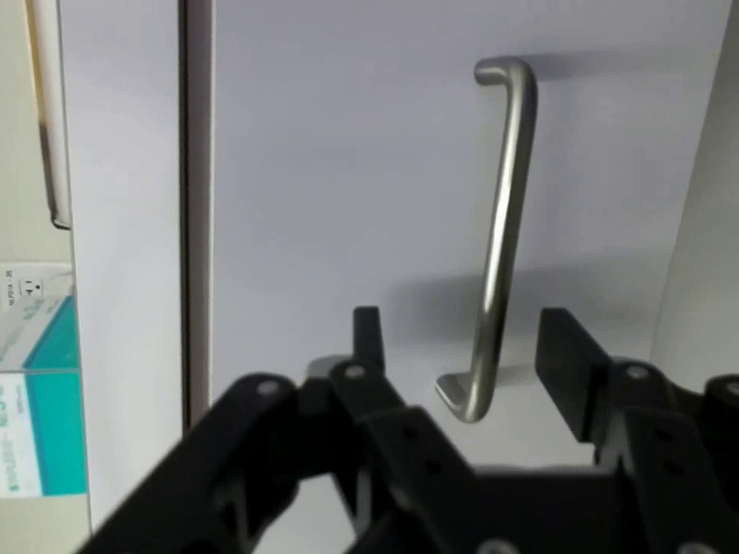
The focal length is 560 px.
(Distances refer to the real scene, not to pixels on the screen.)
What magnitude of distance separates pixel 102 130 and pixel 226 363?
0.094m

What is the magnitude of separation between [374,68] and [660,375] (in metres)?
0.104

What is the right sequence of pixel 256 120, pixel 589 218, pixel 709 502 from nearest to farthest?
1. pixel 709 502
2. pixel 256 120
3. pixel 589 218

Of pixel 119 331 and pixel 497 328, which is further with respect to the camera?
pixel 119 331

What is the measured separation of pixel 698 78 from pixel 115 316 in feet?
0.698

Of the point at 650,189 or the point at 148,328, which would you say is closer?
the point at 650,189

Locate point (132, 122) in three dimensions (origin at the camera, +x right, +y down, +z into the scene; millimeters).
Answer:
(-82, -53, 193)

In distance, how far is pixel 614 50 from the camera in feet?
0.549

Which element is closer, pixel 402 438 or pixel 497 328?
pixel 402 438

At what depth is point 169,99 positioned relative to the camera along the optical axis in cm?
19.4

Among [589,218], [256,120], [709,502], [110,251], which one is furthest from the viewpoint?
[110,251]

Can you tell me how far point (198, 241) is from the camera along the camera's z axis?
21.1 cm

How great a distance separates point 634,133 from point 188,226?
0.506 ft

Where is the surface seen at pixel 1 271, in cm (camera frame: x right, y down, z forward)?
(-50.5, -0.8, 76.3)

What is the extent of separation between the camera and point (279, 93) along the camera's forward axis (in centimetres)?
15.0

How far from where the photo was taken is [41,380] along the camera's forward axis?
0.242 m

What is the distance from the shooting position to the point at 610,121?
0.173 m

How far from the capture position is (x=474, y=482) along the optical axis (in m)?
0.084

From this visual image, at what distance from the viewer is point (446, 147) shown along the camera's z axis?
0.164 meters

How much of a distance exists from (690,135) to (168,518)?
0.596 ft

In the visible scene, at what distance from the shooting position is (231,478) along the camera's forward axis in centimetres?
9.2

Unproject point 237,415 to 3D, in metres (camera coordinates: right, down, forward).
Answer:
(-0.025, 0.027, 0.107)

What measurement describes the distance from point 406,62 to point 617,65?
6.4 centimetres
